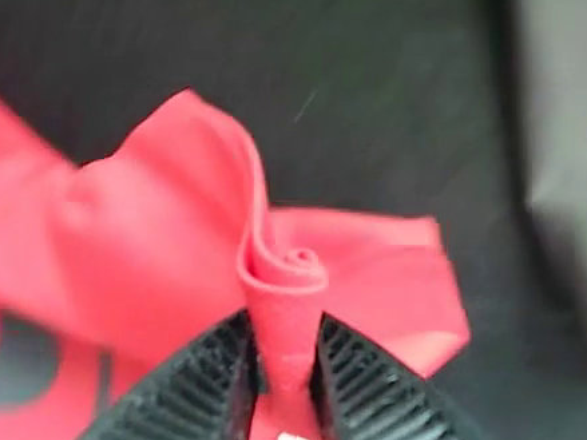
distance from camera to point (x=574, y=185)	22 centimeters
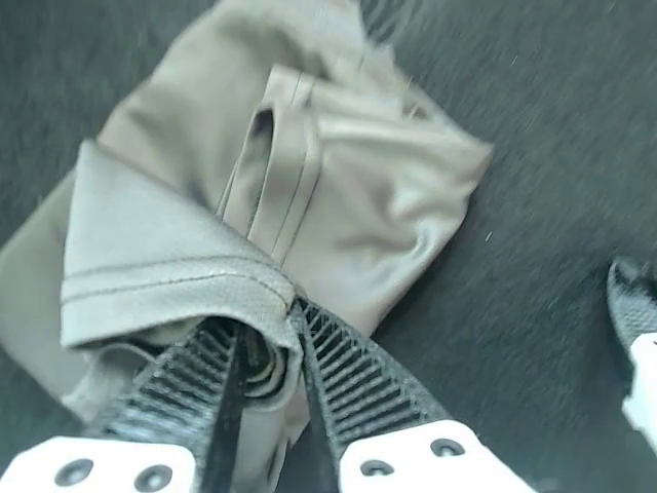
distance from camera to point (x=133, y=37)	21 centimeters
